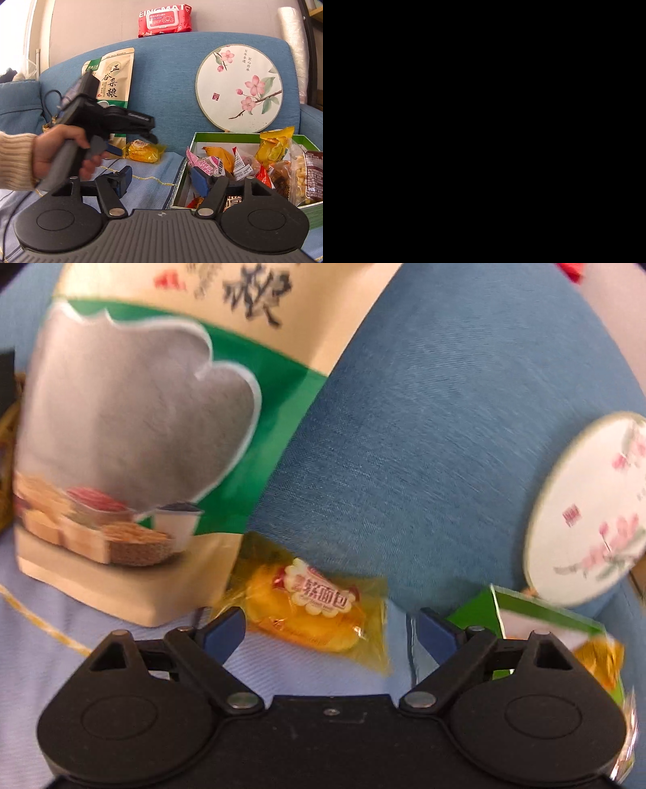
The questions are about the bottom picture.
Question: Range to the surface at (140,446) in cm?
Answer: About 9.5cm.

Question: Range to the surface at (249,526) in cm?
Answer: About 18.5cm.

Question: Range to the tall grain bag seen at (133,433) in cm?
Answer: About 9.1cm.

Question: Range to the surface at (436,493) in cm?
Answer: About 18.1cm.

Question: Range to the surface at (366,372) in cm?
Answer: About 14.1cm.

